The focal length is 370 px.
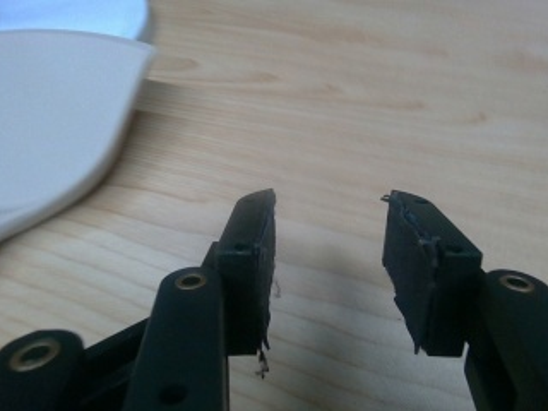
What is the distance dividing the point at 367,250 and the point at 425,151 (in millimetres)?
68

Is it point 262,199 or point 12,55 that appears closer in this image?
point 262,199

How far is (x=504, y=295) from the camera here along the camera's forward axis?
6.5 cm

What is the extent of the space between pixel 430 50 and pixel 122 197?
0.207m

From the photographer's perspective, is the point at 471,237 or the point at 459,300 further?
the point at 471,237

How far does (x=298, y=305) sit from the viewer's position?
0.445 feet

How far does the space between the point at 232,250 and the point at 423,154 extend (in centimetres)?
13.7

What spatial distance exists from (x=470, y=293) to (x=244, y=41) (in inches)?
8.63

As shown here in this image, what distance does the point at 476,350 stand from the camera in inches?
2.68

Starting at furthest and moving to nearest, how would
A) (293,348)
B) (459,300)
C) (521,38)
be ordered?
(521,38) > (293,348) > (459,300)

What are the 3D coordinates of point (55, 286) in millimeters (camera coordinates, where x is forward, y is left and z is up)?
(142, 81, -30)

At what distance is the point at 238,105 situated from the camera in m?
0.204

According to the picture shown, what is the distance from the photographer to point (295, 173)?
0.174 m

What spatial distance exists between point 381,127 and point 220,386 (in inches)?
6.66

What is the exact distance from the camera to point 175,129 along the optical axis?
19.3 centimetres

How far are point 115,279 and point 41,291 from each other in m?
0.026

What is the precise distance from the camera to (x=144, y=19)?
0.792ft

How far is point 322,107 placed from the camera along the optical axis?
0.203 metres

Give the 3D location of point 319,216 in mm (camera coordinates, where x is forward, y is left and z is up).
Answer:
(159, -20, -5)

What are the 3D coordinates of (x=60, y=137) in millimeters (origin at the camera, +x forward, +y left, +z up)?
(179, 100, 32)

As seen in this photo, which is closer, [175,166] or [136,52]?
[175,166]

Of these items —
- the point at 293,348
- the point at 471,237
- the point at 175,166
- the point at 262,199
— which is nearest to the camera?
the point at 262,199

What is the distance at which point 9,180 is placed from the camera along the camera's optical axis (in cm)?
16.8
